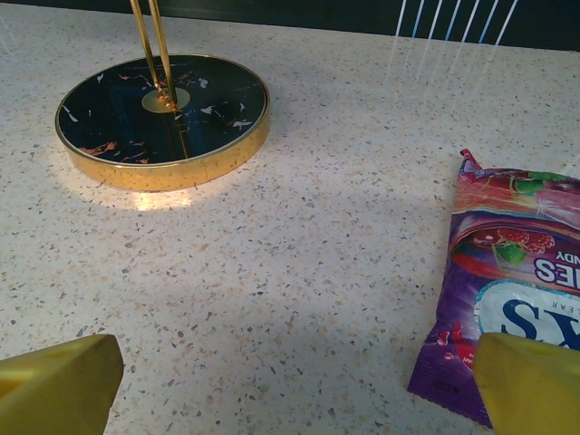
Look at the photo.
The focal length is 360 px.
Estimate the camera's range to point (422,367). Answer in a sentence.
=> Looking through the camera, point (422,367) is about 15.0 cm away.
Tell me how far it is between point (422,367) and point (20,391). Answer in a sentence.
=> The 3D distance between point (422,367) and point (20,391) comes to 13.9 cm.
closest to cam between point (31,340) and point (333,63)? Answer in a sentence.
=> Checking point (31,340) against point (333,63), the one with less depth is point (31,340).
In terms of depth, which comes first from the camera: point (374,62) or point (168,96)? Answer in a sentence.
=> Between point (374,62) and point (168,96), the one more in the foreground is point (168,96).
How far into the scene is point (439,30), counting from the camera? Answer in a sentence.
=> In camera coordinates, point (439,30) has a depth of 39.5 cm.
how far point (374,62) from point (168,96)
Answer in a sentence.
=> Point (168,96) lies at a distance from point (374,62) of about 21.2 cm.
